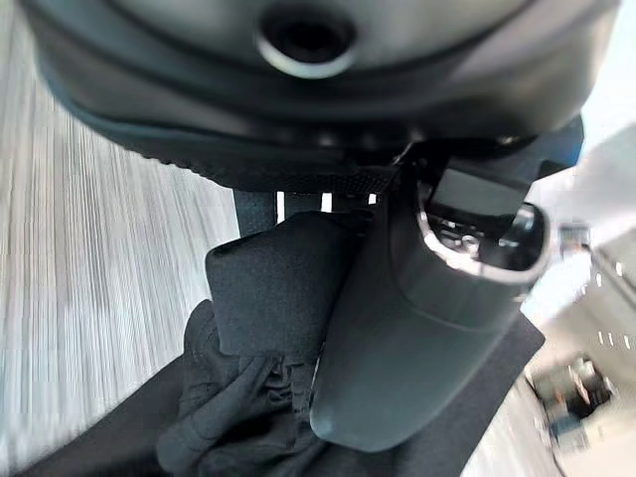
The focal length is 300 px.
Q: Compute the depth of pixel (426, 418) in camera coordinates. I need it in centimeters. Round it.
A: 9 centimeters
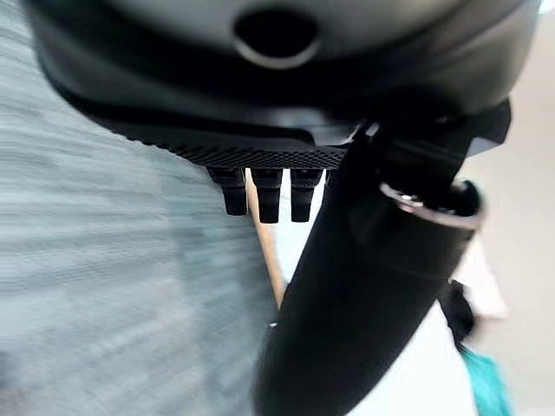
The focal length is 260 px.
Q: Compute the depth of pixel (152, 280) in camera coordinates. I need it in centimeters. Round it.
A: 71 centimeters
